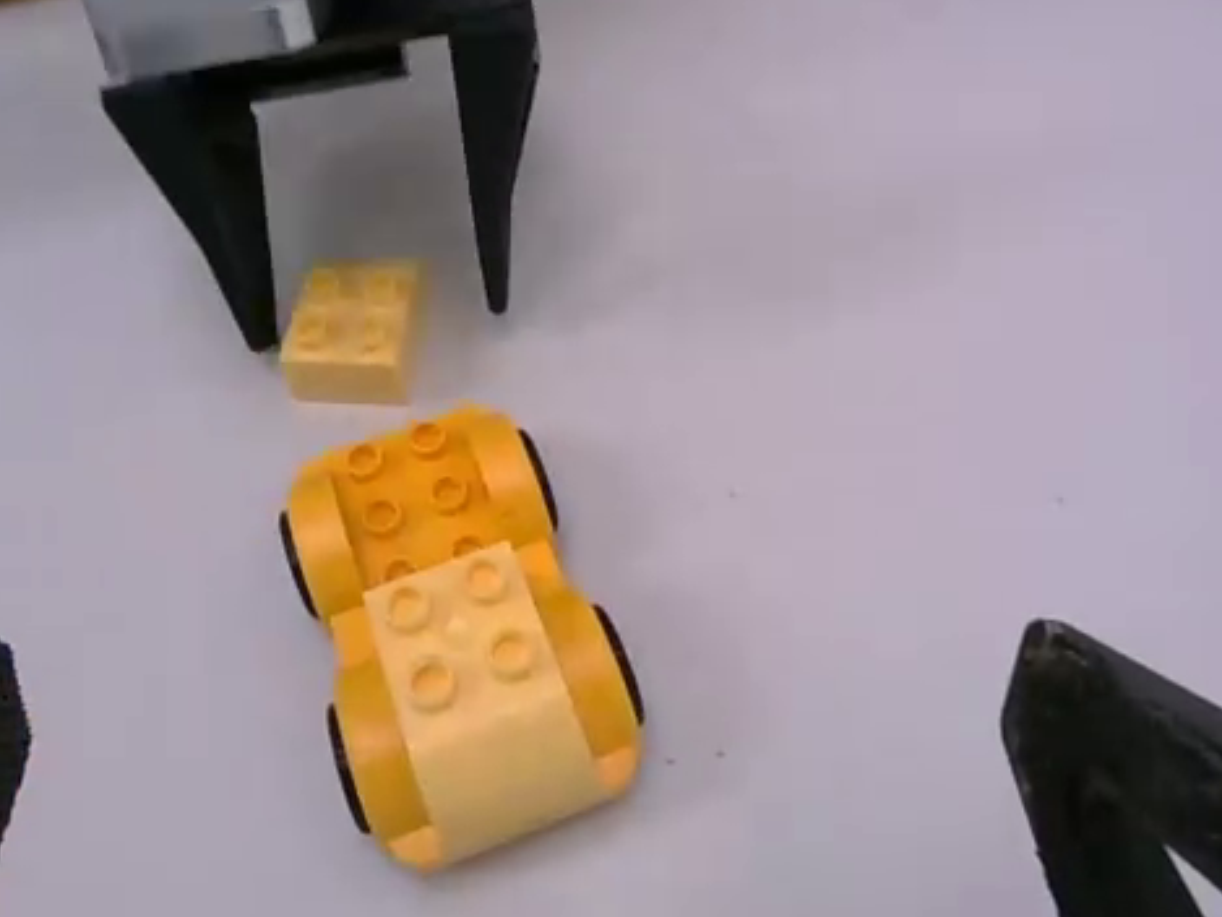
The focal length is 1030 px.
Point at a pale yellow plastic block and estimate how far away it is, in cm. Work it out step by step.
Position in the image: (491, 730)
Edges: (431, 567), (526, 832)
Span in the image = √((526 - 431)² + (832 - 567)²) = 282 px
Actual span ≈ 5.3 cm
Depth = focal length × actual span / span in the image = 1030 × 5.3 / 282 = 19.4 cm
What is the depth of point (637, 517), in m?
0.252
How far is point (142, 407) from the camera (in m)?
0.286
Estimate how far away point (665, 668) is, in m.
0.228
